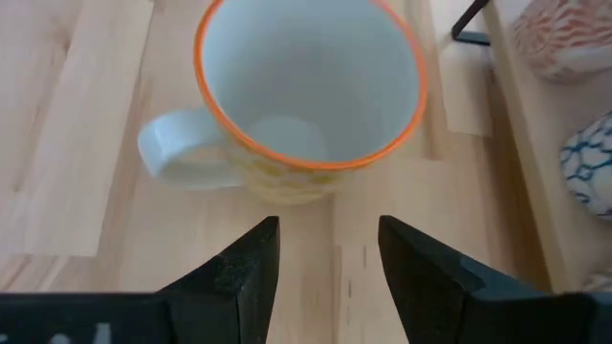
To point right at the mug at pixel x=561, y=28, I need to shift 14.4 centimeters to the right and 7.3 centimeters up.
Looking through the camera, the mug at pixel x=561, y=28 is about 18.3 centimeters away.
